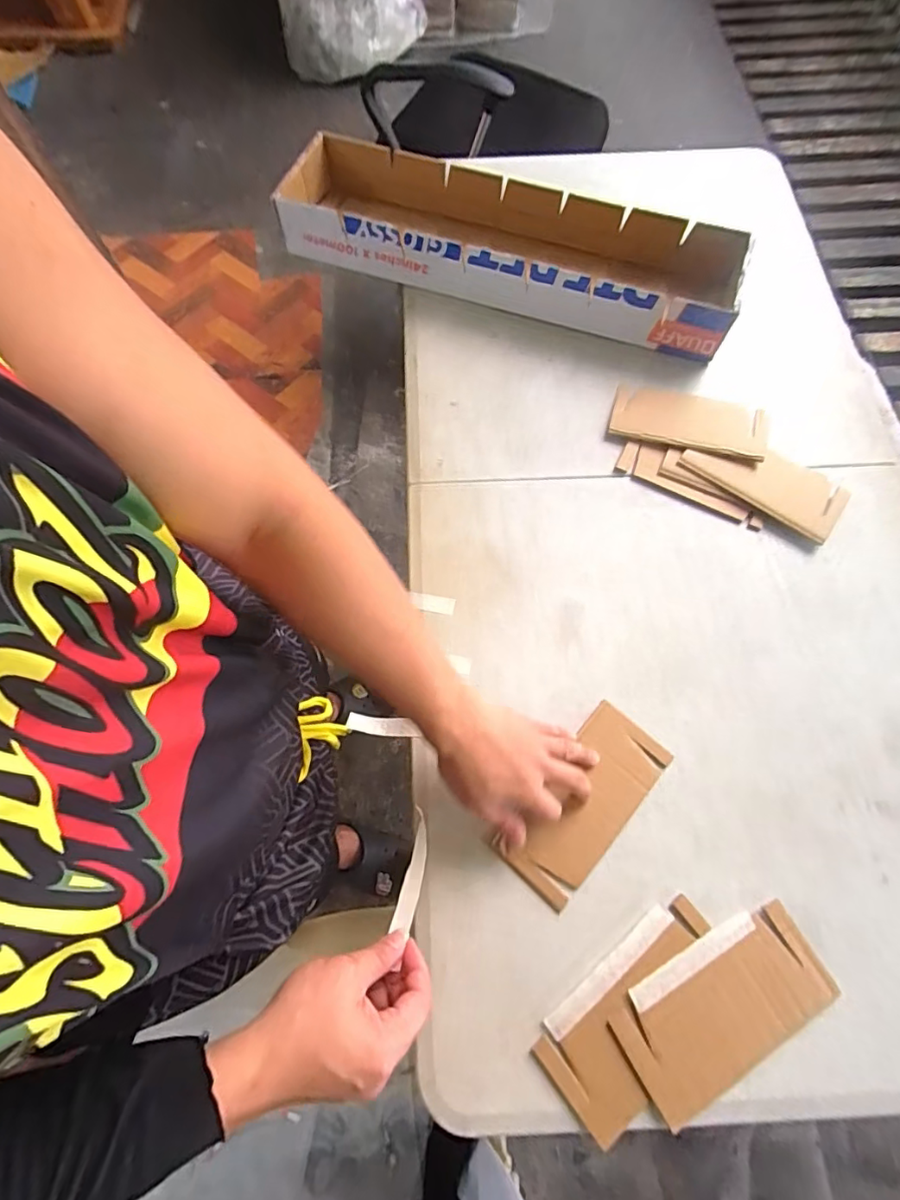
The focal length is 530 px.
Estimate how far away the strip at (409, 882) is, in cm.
45.7
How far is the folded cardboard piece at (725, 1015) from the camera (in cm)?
43.8
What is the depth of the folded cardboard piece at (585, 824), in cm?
50.5
